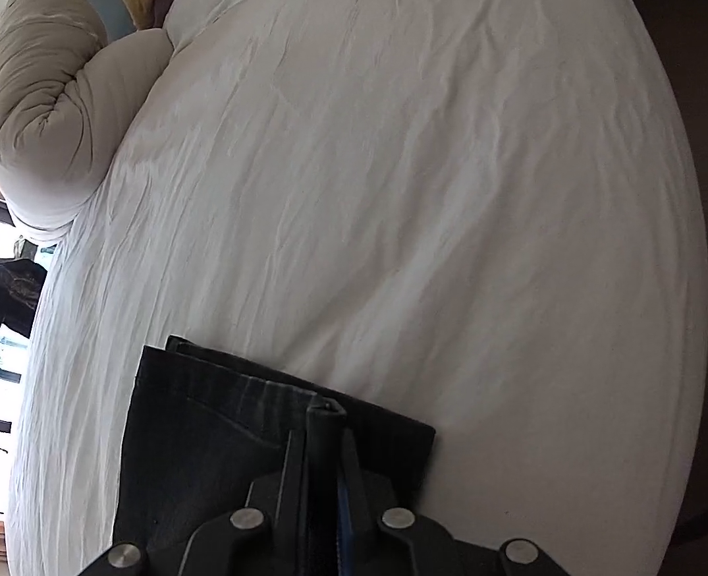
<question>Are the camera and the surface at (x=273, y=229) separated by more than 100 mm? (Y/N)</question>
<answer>Y.</answer>
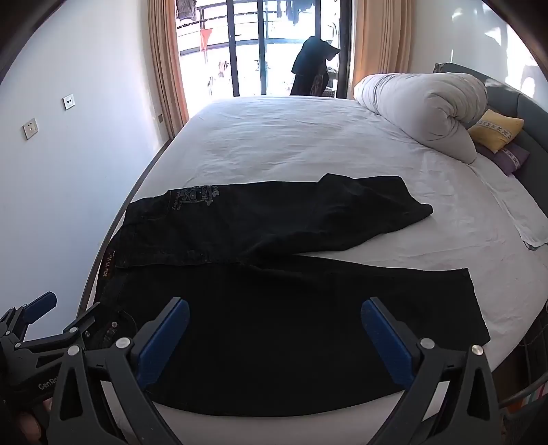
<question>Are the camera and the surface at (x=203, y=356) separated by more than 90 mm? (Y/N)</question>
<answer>Y.</answer>
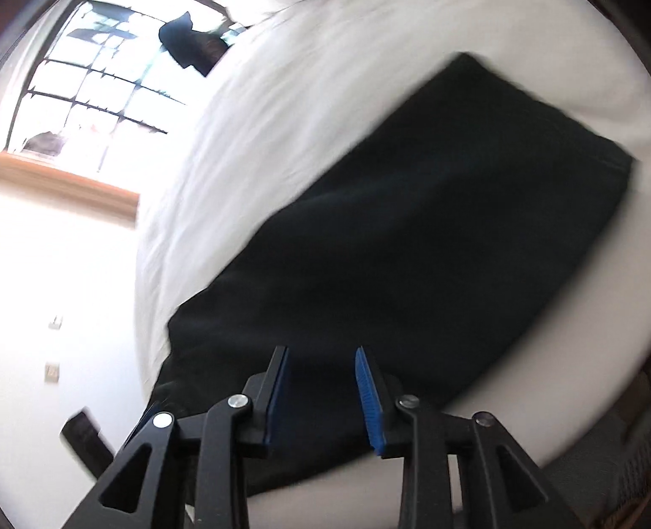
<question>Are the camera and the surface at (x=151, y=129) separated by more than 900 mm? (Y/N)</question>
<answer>Y.</answer>
